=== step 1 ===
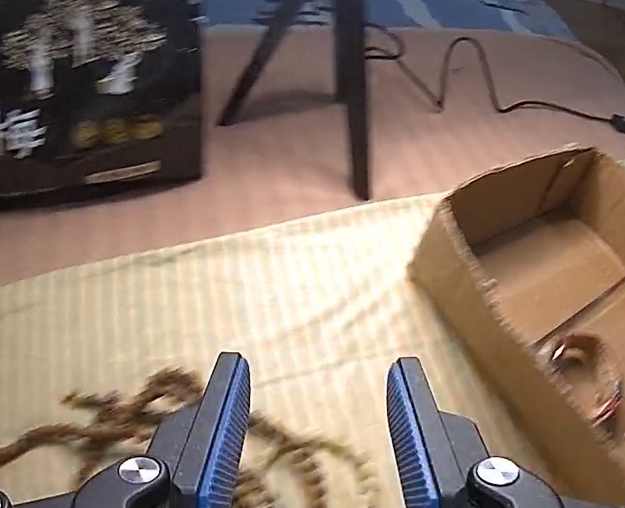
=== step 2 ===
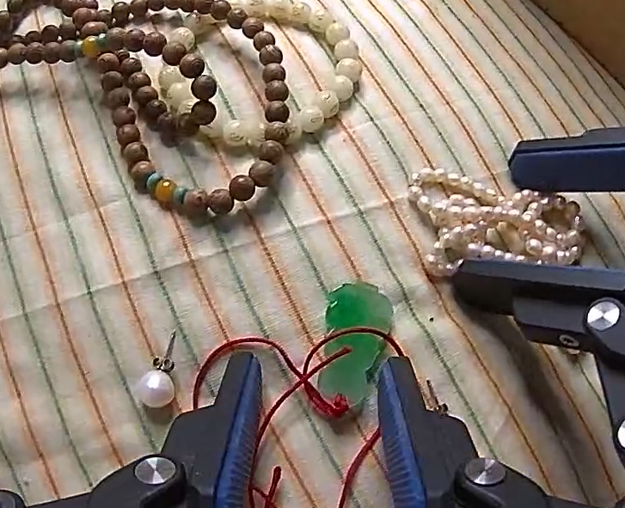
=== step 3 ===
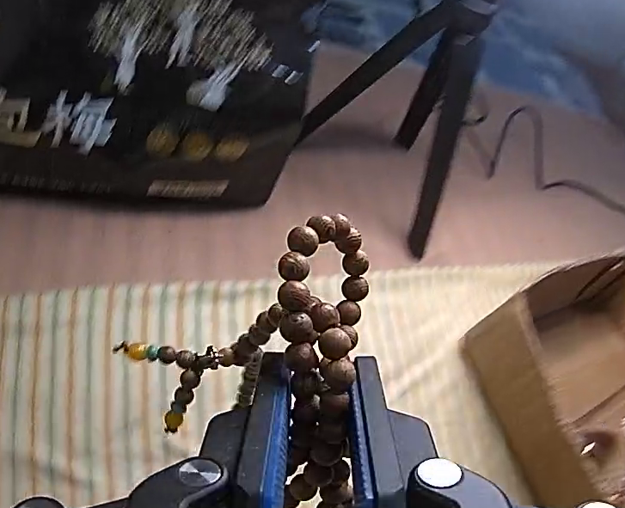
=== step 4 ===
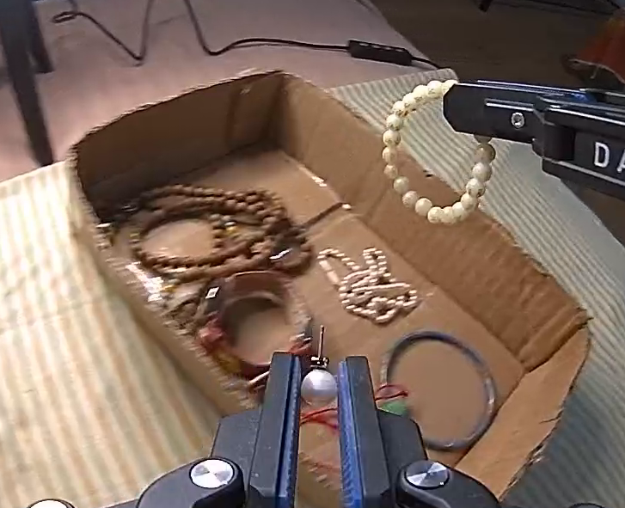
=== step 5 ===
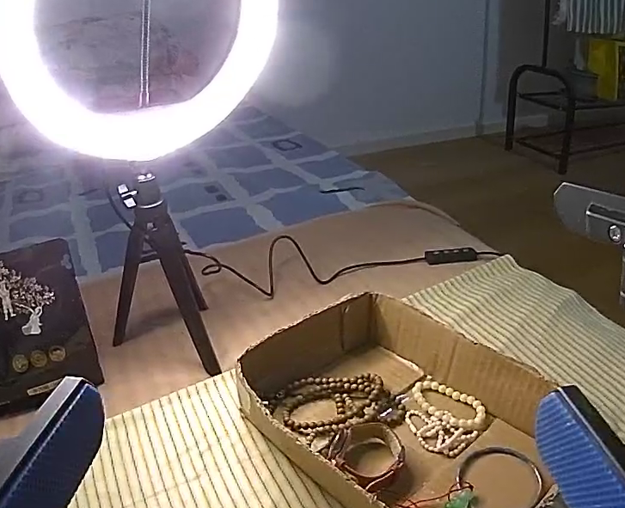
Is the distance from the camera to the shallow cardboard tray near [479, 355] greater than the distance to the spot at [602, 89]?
no
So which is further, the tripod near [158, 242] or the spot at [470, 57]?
Looks like the spot at [470, 57].
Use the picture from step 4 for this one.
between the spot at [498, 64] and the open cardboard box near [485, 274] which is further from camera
The spot at [498, 64], it's more distant.
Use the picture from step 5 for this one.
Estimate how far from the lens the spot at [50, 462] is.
Close to 8.3 centimeters.
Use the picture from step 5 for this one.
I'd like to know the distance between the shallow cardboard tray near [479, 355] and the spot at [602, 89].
Close to 202.3 centimeters.
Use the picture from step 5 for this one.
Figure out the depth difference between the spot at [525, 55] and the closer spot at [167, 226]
171.3 centimeters more distance.
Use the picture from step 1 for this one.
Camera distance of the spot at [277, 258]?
I'd estimate 31.6 centimeters.
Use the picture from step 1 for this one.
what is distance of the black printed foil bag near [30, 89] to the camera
27.4 centimeters or so.
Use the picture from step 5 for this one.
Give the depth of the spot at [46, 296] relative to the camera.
45.2 centimeters.
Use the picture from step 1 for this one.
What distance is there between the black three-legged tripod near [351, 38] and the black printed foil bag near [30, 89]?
Estimated: 20.2 centimeters.
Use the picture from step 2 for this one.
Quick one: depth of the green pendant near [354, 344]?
The depth is 12.8 centimeters.
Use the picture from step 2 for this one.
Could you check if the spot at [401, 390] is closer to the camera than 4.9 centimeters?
no
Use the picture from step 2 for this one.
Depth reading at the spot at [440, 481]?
About 7.9 centimeters.
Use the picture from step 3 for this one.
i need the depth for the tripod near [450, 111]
31.4 centimeters.
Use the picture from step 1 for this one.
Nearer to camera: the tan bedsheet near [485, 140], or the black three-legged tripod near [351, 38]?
Pretty sure it's the black three-legged tripod.
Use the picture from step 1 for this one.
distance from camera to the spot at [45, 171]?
Approximately 30.0 centimeters.
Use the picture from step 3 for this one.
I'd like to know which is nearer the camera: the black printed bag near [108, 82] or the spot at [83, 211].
Closer: the black printed bag near [108, 82]
